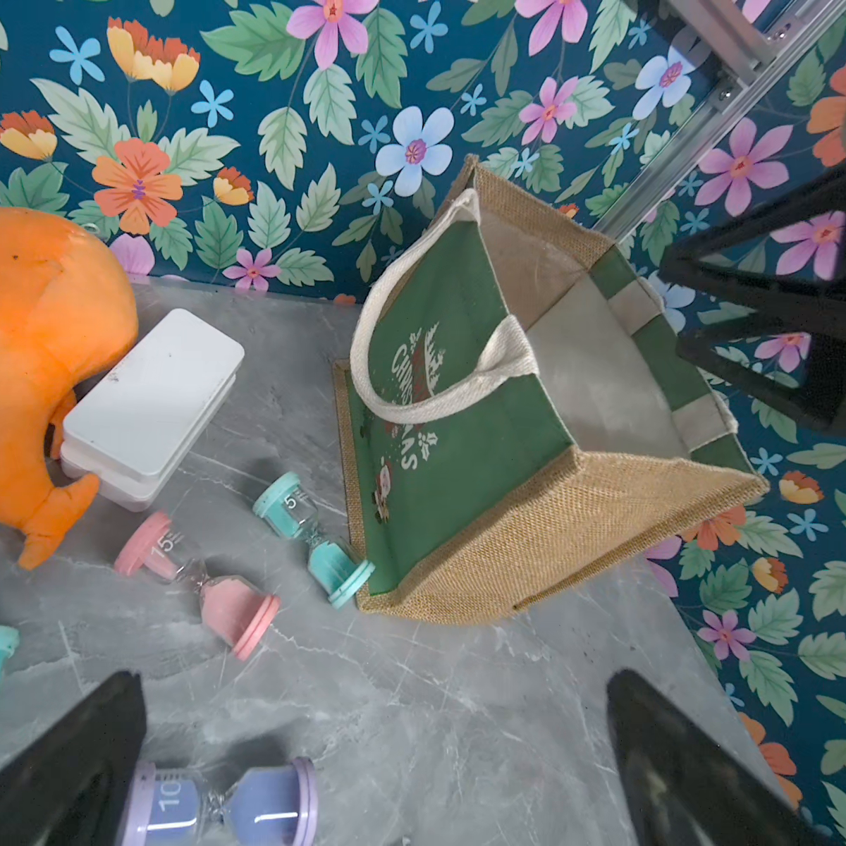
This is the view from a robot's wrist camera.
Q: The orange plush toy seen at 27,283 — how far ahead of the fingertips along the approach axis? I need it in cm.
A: 23.7 centimeters more.
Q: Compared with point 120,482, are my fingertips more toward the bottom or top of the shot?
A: The fingertips are nearer the bottom of the shot than point 120,482.
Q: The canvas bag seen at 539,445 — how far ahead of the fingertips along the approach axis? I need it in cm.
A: 15.7 centimeters more.
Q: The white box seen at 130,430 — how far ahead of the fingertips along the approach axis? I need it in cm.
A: 21.7 centimeters more.
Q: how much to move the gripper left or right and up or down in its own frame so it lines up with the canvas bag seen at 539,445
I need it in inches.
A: The gripper should go 3.3 inches right and 1.4 inches down.
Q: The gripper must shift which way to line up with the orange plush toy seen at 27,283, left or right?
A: The answer is left.
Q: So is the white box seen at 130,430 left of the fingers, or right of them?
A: For the white box seen at 130,430, it's left.
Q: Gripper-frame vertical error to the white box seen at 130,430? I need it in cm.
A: For the arm to point straight at the white box seen at 130,430, its up/down shift in the gripper frame is 5.7 centimeters down.
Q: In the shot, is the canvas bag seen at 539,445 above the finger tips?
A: Yes.
